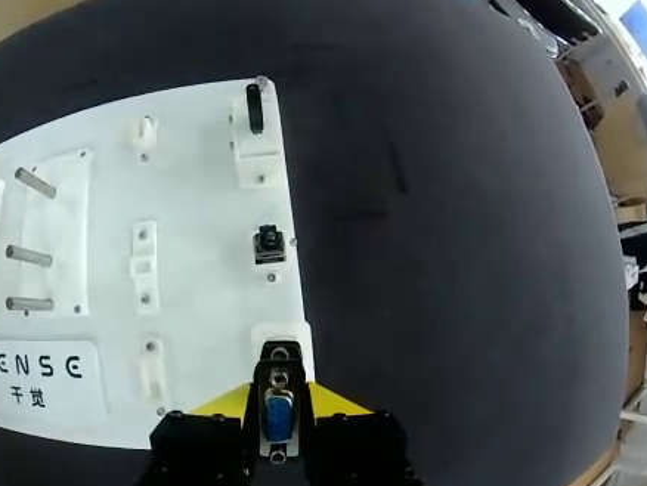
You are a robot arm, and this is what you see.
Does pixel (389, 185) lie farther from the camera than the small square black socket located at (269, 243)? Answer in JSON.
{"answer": true}
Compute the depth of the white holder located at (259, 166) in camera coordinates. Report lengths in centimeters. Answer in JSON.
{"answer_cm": 18.3}
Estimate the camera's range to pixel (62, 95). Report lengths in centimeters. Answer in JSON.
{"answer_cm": 18.5}
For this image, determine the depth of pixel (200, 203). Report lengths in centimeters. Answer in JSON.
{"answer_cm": 18.4}
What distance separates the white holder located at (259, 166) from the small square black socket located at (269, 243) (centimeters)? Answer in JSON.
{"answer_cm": 5.1}
